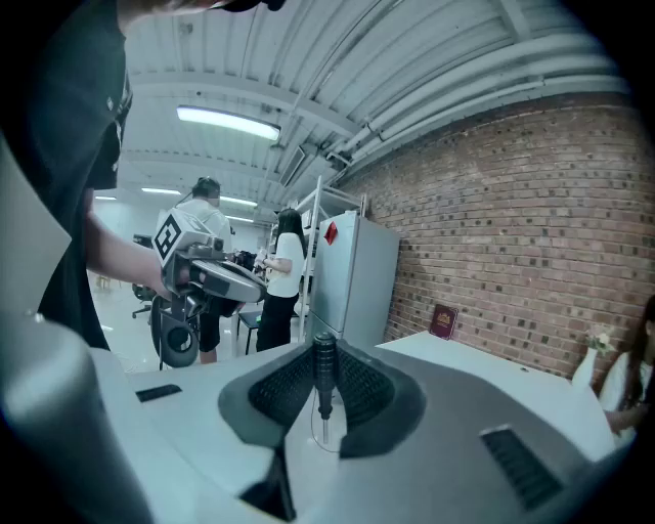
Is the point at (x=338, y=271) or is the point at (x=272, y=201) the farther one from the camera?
Looks like the point at (x=272, y=201).
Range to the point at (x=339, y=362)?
Roughly 3.9 inches.
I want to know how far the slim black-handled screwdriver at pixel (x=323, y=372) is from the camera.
Roughly 3.9 inches from the viewpoint.
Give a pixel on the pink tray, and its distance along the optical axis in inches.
I don't see any pink tray in this image.
